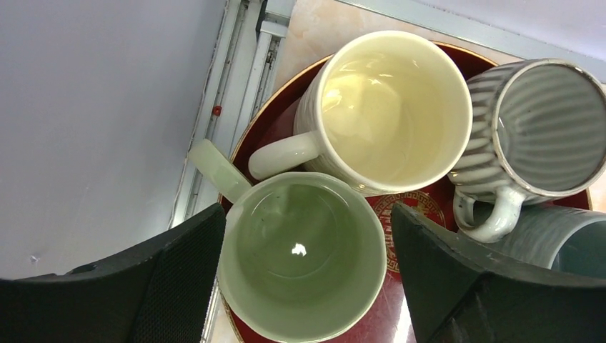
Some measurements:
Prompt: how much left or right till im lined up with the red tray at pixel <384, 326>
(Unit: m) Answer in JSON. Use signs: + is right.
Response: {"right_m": 0.062}

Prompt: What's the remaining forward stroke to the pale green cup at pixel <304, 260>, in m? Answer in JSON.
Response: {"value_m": 0.008}

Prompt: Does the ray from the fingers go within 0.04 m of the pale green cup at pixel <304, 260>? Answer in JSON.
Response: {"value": false}

